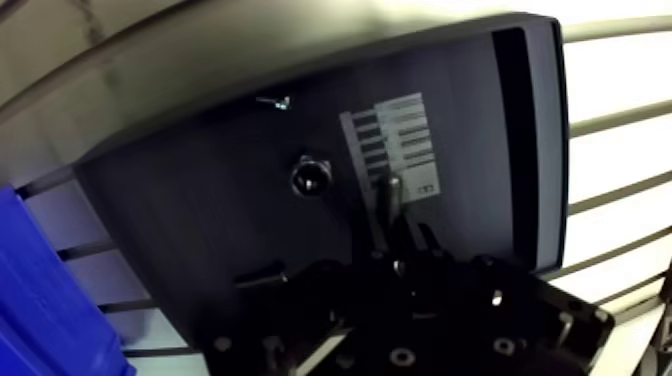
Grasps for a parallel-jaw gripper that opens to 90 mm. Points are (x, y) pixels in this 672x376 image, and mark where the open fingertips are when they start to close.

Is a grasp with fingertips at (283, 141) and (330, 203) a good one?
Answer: Yes

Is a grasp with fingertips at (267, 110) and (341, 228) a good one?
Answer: Yes

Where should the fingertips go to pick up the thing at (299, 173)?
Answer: [[266, 165], [358, 175]]

